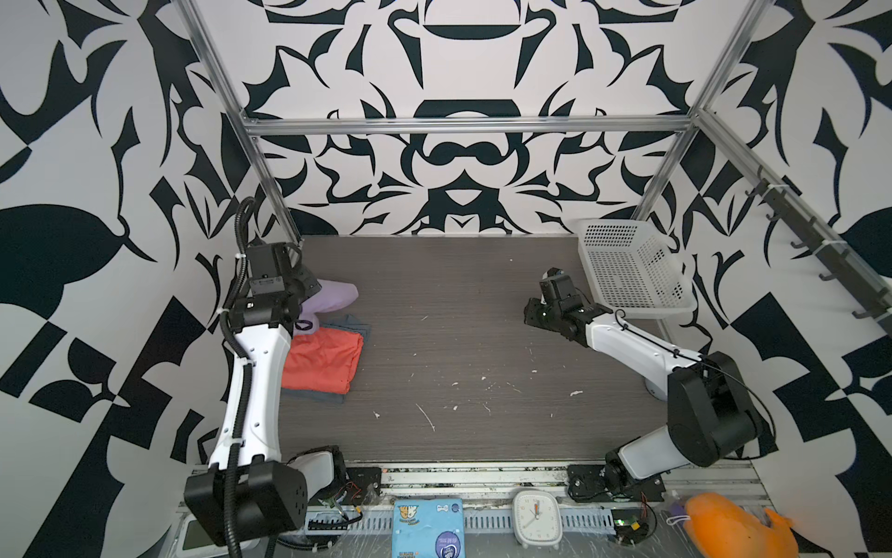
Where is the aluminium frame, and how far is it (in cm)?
(253, 128), 94.4 cm
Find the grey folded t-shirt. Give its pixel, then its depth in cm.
(356, 324), 100.6 cm
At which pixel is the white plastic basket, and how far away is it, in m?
(631, 270), 1.139 m
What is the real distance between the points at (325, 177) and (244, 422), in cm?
85.0
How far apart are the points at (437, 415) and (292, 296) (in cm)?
48.5
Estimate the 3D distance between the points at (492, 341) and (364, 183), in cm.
63.3
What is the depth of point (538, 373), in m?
0.919
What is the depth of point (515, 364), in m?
0.932
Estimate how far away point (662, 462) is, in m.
0.560
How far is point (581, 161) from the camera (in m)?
1.062
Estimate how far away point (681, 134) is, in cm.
96.5
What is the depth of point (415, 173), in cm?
109.8
